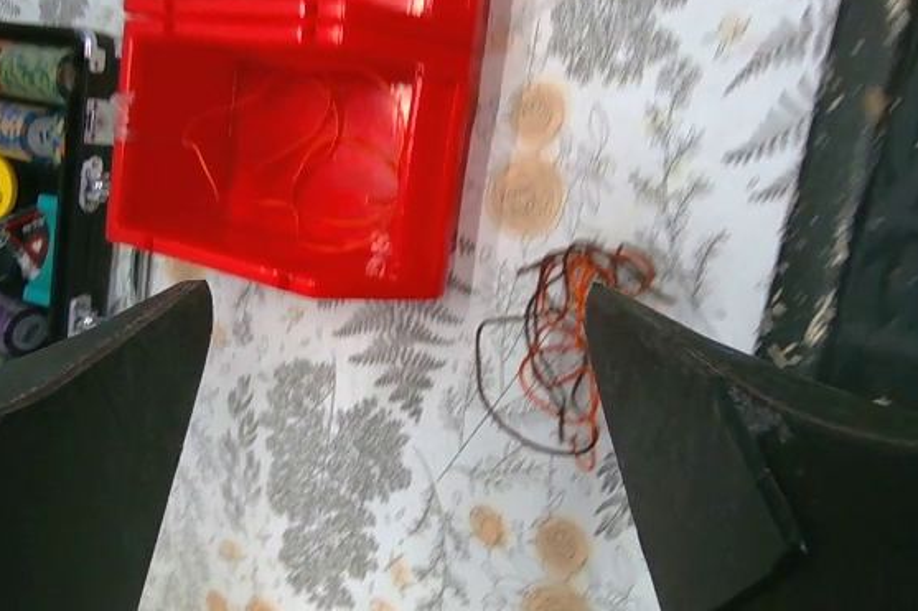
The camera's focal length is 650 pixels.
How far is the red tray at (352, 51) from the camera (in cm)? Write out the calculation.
True size ≈ 18.2 cm
Opposite edges: (127, 27), (478, 65)
Size in pixels = √((478 - 127)² + (65 - 27)²) = 353 px
Distance = focal length × true size / size in pixels = 650 × 18.2 / 353 = 33.5 cm
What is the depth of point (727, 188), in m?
0.278
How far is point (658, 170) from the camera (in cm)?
29.1
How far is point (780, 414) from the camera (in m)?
0.077
